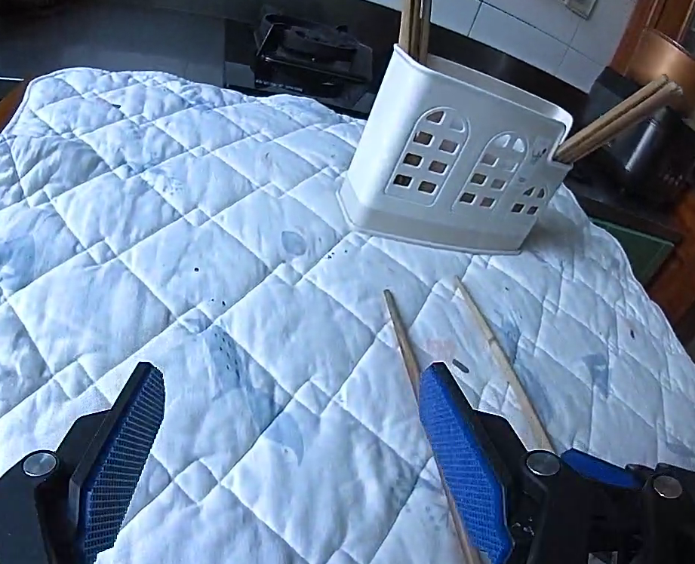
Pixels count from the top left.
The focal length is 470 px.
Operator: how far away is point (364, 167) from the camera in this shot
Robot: Point (364, 167) lies at roughly 36.2 cm from the camera.
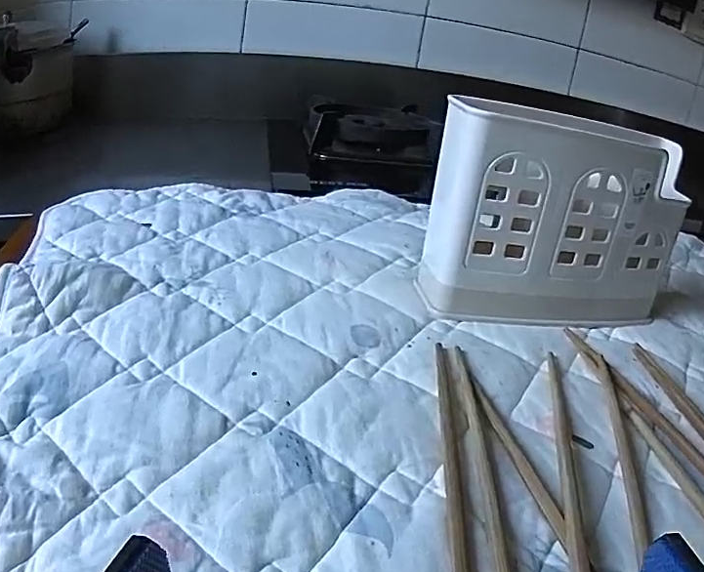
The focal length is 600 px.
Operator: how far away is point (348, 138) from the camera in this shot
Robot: Point (348, 138) lies at roughly 84.7 cm from the camera.
